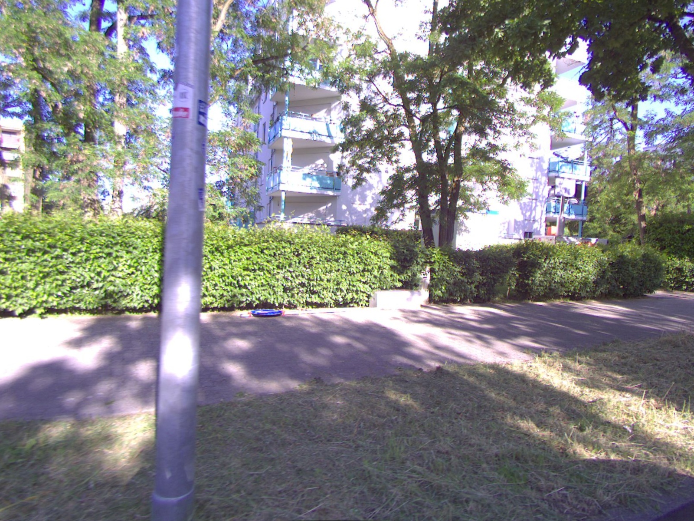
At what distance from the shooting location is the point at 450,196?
16.1 metres

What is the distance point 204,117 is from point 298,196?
2394 centimetres

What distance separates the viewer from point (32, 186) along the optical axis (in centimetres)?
1377

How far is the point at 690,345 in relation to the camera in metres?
6.01

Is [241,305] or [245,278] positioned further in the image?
[241,305]

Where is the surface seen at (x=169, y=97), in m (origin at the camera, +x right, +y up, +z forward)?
(-0.77, 0.68, 1.85)

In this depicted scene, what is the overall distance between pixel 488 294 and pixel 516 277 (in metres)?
1.55

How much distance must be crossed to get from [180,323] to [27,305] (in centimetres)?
239

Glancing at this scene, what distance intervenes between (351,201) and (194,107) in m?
23.4

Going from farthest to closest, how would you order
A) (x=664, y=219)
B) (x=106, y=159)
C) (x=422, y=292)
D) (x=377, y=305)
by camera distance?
(x=664, y=219) > (x=106, y=159) > (x=422, y=292) > (x=377, y=305)

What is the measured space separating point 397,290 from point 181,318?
4415 millimetres

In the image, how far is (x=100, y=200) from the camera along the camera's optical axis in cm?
1595

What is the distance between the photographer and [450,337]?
6.58 metres

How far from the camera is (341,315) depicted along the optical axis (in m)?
7.67

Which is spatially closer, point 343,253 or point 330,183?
point 343,253

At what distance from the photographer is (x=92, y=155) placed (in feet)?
35.4

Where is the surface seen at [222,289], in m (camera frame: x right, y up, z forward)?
(-2.19, -0.49, 7.40)

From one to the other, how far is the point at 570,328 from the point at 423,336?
119 inches

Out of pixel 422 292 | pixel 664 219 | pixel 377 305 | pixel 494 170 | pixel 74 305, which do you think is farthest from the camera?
pixel 664 219

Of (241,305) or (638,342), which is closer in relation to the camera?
(638,342)

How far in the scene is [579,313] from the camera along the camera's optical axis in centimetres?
971

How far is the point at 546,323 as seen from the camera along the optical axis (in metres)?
7.96

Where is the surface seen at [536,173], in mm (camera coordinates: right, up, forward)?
(13398, 5927, 30597)
